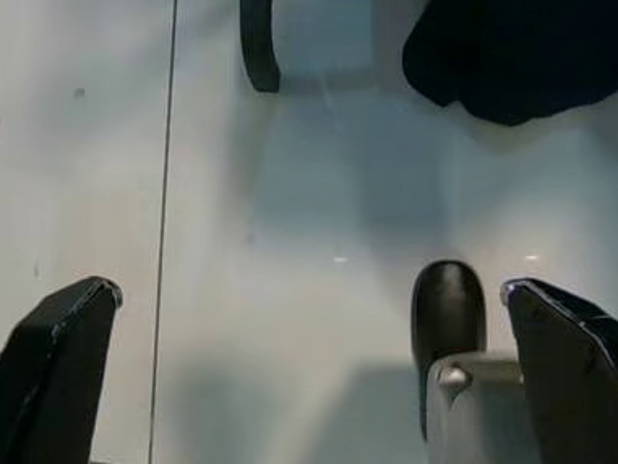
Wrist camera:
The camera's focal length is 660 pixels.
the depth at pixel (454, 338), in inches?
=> Maybe 23.5 in.
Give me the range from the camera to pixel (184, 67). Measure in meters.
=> I'd estimate 0.651 m.
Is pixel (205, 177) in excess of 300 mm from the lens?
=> Yes.
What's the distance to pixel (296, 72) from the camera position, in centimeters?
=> 63.5 cm, roughly.
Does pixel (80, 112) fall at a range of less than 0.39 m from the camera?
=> No.
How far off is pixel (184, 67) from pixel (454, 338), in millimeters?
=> I get 366 mm.
